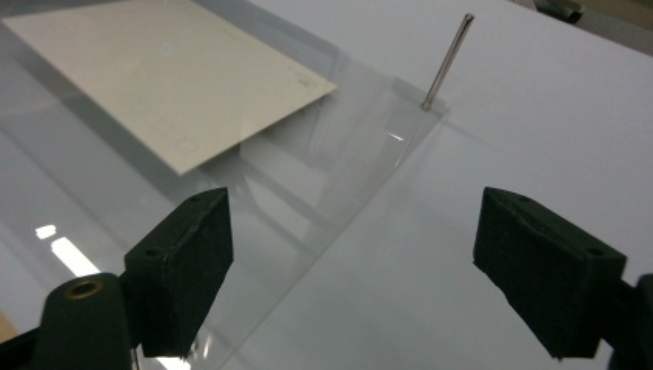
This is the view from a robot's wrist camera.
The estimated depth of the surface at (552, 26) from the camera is 0.356 meters.
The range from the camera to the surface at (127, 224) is 0.174 meters.
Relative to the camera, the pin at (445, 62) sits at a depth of 0.227 meters.
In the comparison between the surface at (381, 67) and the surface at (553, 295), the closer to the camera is the surface at (553, 295).
